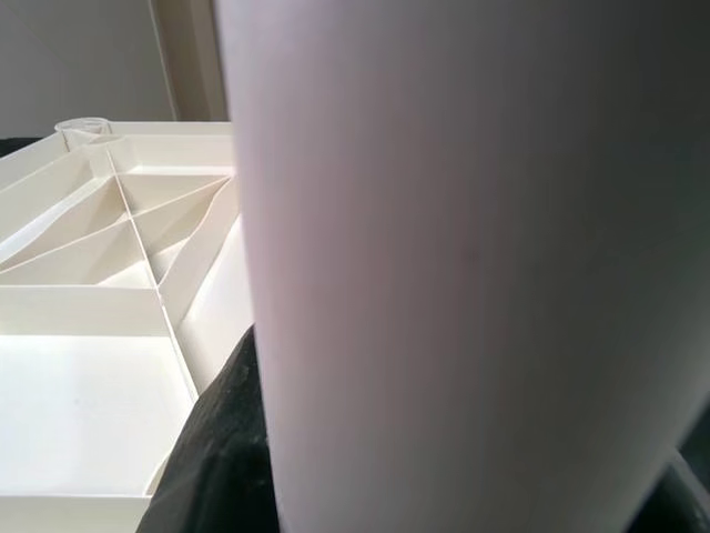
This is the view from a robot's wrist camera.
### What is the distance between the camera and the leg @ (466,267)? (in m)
0.048

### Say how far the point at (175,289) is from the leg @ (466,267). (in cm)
21.6

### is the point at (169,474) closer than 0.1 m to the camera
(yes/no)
yes

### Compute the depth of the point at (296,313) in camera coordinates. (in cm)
6.1

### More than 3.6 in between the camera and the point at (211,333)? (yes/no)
yes

